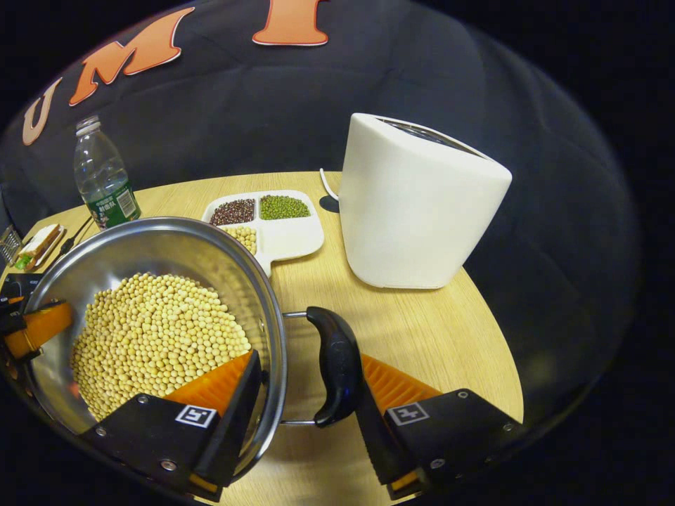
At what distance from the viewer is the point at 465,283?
250mm

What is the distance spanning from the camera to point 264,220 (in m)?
0.284

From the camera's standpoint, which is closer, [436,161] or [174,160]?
[436,161]

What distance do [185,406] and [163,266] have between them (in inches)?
7.21

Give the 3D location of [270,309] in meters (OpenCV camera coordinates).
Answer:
(-0.037, 0.036, 0.119)

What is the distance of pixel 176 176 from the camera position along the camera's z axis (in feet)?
1.420

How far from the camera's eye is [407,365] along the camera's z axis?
0.534ft

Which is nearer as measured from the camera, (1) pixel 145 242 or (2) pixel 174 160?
(1) pixel 145 242

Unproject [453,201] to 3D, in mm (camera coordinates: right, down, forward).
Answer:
(91, -44, 152)

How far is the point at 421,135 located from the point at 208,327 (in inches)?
13.18

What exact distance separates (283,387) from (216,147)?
1.809ft

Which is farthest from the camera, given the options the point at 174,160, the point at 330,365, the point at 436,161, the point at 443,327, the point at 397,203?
the point at 174,160

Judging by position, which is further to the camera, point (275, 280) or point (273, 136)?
point (273, 136)

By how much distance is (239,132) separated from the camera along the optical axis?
41.3 cm

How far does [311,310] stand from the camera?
0.461ft

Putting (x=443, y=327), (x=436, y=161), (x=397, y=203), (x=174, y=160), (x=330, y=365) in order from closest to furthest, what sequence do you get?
(x=330, y=365), (x=436, y=161), (x=397, y=203), (x=443, y=327), (x=174, y=160)

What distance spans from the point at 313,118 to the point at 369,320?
496mm

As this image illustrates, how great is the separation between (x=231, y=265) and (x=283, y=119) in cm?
44.9

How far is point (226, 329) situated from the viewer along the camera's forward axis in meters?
0.163

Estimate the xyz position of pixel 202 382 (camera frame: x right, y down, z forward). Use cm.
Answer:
(-6.6, 7.7, 8.2)

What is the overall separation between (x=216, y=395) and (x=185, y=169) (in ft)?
1.879

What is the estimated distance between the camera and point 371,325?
19.2cm

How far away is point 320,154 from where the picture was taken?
51.5 cm
